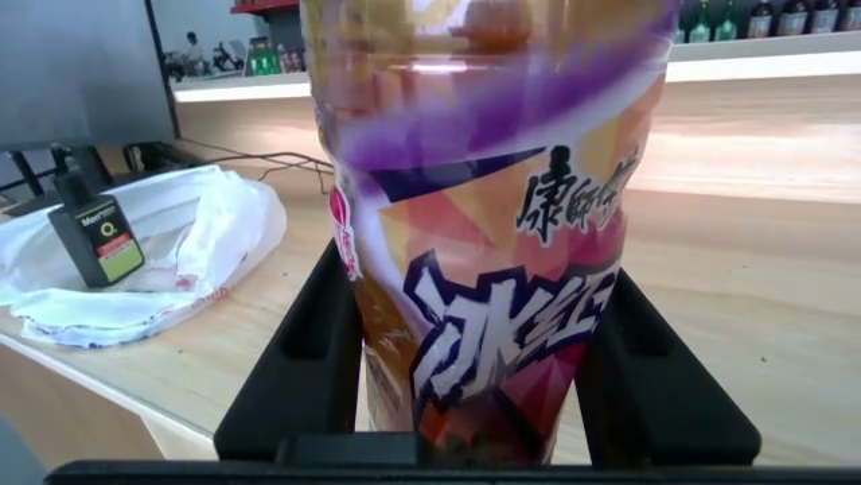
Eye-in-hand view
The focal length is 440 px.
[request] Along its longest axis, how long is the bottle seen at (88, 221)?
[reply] approx. 0.132 metres
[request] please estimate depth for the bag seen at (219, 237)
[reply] approx. 0.441 metres
